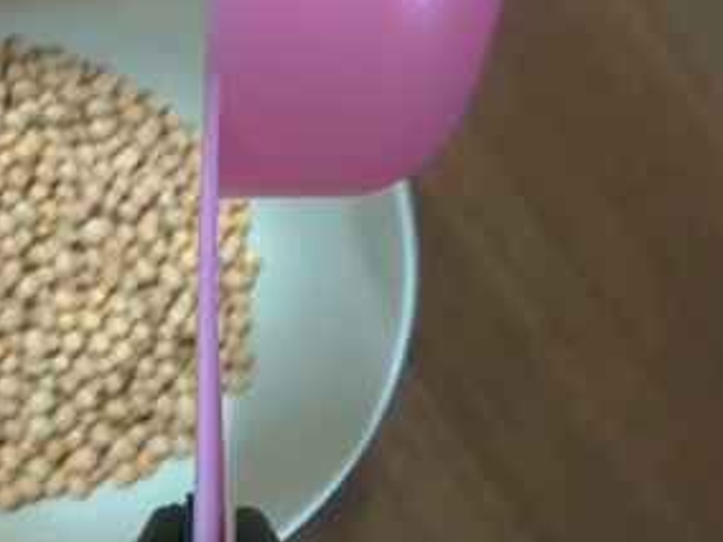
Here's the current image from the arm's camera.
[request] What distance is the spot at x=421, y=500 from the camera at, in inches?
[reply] Roughly 12.4 inches from the viewpoint.
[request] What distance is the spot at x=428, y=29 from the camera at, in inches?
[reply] Roughly 4.1 inches from the viewpoint.
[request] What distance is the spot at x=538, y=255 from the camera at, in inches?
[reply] Roughly 14.5 inches from the viewpoint.
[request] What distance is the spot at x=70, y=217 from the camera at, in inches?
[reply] Roughly 8.6 inches from the viewpoint.
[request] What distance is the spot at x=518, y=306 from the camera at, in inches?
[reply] Roughly 14.1 inches from the viewpoint.
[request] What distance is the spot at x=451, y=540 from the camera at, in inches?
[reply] Roughly 12.5 inches from the viewpoint.
